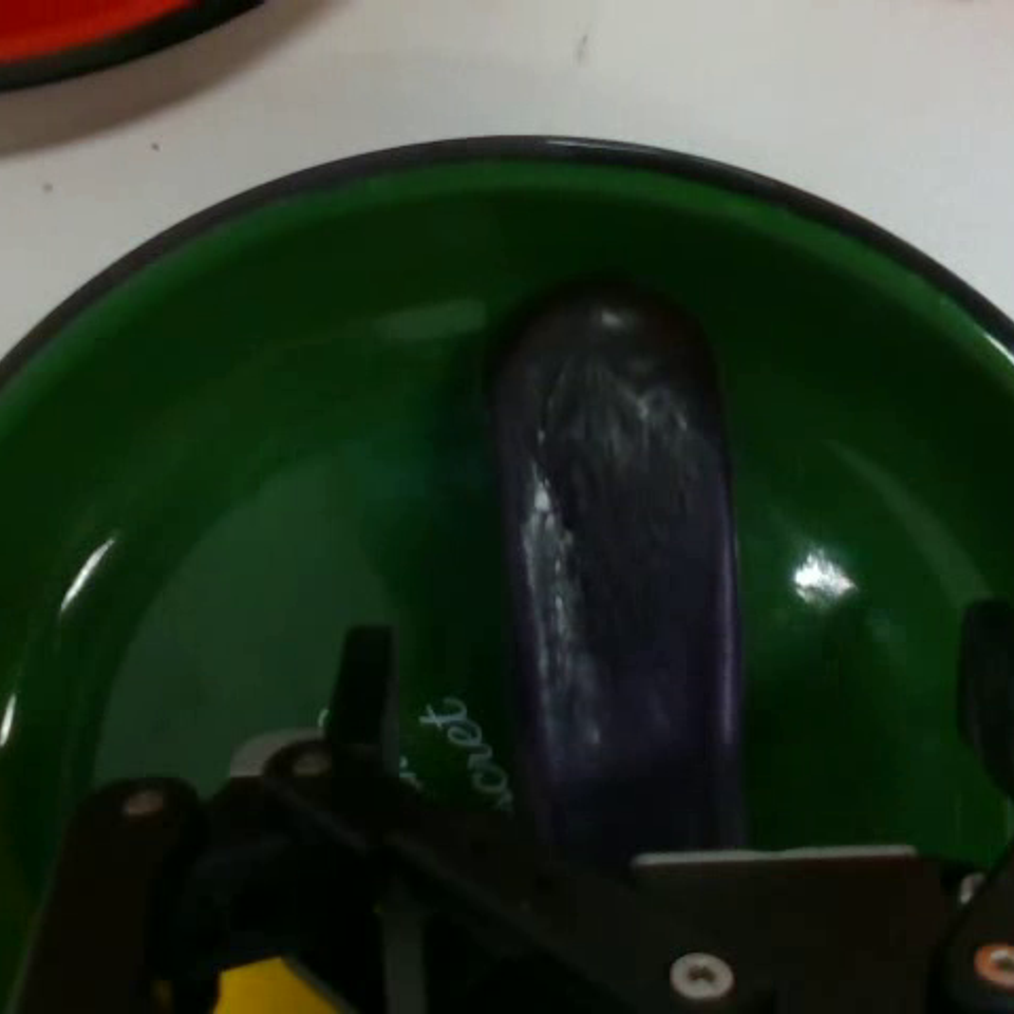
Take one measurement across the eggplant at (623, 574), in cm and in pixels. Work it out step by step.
Physical size ≈ 3.5 cm
Opposite edges: (510, 583), (736, 566)
Apparent size = √((736 - 510)² + (583 - 566)²) = 227 px
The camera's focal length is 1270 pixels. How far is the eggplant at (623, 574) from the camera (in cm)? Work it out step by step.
Distance = focal length · physical size / apparent size = 1270 · 3.5 / 227 = 19.6 cm
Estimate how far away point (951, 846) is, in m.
0.227
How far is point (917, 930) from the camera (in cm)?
10.6
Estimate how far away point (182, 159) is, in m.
0.232
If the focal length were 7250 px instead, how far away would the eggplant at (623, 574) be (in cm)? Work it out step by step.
Distance = focal length · physical size / apparent size = 7250 · 3.5 / 227 = 111.8 cm
